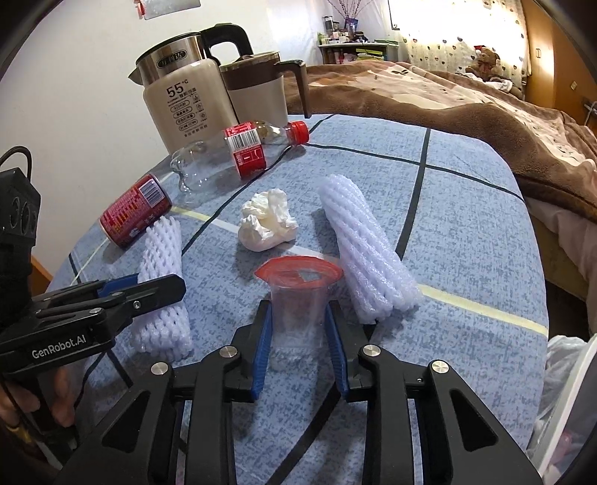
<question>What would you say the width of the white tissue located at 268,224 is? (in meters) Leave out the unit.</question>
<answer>0.037</answer>
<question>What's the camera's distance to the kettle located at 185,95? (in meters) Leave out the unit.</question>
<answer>0.251</answer>
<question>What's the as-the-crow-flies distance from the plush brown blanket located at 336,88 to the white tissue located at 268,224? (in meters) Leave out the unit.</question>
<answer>0.562</answer>
